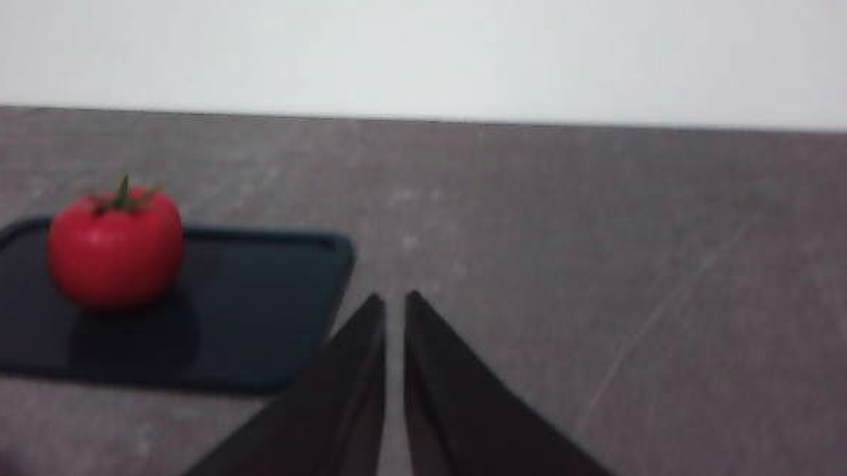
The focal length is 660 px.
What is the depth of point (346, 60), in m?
0.73
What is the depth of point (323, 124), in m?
0.73
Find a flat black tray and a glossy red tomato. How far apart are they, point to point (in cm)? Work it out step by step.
Flat black tray: at (250, 313), depth ≈ 40.4 cm
Glossy red tomato: at (114, 243), depth ≈ 37.8 cm
Gap across the image ≈ 8.5 cm
Depth gap = 40.4 − 37.8 = 2.6 cm
Distance = √(gap across the image² + depth gap²) = √(8.5² + 2.6²) = 8.9 cm
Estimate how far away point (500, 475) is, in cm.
6.7
